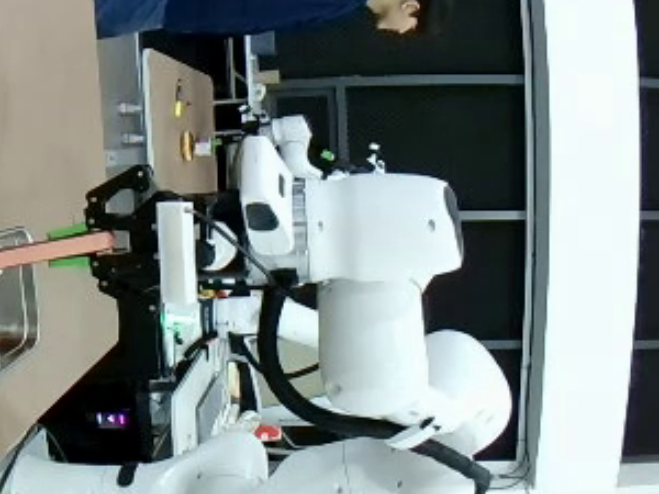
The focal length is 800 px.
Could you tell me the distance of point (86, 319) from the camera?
1.104 m

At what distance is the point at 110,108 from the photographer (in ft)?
6.862

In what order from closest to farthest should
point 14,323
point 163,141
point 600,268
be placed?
point 14,323
point 163,141
point 600,268

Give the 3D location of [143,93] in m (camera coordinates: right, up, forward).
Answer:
(-0.481, 0.413, 2.047)

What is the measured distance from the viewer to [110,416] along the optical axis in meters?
2.726

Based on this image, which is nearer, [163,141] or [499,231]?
[163,141]

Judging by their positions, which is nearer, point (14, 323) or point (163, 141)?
point (14, 323)

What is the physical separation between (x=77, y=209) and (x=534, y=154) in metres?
3.544

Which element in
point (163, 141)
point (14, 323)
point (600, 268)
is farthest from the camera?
point (600, 268)

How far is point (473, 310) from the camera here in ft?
14.919

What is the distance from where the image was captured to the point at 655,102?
407.8cm

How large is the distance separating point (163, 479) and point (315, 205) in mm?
642

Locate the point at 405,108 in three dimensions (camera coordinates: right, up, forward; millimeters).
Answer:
(427, 767, 4378)

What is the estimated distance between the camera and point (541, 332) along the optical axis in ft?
14.249

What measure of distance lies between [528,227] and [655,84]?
42.28 inches

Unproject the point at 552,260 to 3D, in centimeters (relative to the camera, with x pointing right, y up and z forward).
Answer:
(121.3, -5.4, 423.0)

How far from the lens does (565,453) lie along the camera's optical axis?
443.6 centimetres

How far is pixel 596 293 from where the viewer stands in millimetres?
4256

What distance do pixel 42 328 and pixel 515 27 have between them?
12.539 feet

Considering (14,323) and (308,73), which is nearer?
(14,323)

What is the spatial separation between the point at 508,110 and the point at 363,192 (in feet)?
12.732

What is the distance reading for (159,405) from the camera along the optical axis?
2.218m

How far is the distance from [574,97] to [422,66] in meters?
0.842
